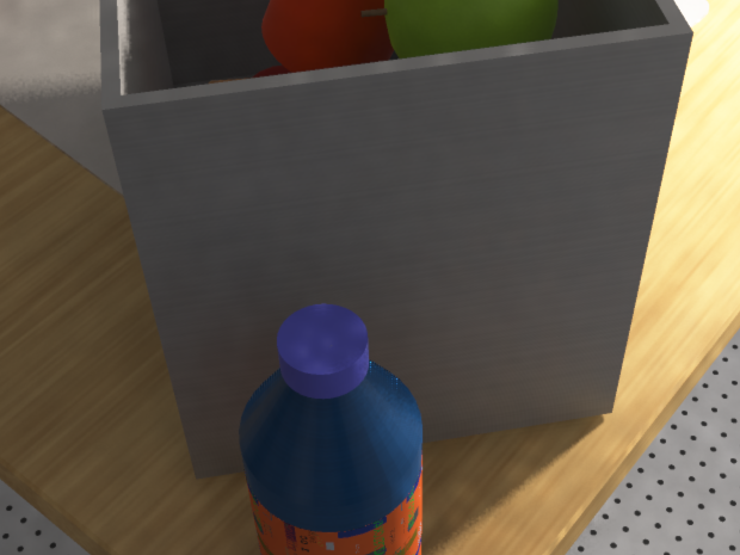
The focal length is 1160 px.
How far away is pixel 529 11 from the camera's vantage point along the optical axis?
1.423ft

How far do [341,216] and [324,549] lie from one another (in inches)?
4.77

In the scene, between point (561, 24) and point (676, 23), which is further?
point (561, 24)

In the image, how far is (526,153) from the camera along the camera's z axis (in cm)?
42.1

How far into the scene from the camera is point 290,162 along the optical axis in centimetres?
40.5

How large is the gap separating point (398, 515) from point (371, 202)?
0.11 metres

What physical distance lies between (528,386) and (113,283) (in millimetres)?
237

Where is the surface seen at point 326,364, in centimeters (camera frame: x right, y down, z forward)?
(-1.4, 2.8, 37.2)

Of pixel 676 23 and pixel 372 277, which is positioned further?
pixel 372 277

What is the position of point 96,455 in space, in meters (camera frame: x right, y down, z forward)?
(-0.131, 0.085, 0.550)

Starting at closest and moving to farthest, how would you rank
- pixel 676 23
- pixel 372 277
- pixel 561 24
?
pixel 676 23 < pixel 372 277 < pixel 561 24

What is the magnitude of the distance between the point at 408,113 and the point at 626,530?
1.25 meters

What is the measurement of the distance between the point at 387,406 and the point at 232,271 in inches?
3.36

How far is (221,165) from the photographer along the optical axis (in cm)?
40.0

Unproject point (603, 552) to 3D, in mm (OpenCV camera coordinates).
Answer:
(305, 359, 1516)

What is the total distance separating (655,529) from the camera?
1536mm

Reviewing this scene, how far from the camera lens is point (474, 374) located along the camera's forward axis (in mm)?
514

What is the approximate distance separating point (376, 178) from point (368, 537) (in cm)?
12.9

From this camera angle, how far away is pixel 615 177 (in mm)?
438

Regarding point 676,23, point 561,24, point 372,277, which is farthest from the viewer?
point 561,24

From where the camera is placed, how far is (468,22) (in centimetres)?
43.0

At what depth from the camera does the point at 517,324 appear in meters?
0.49
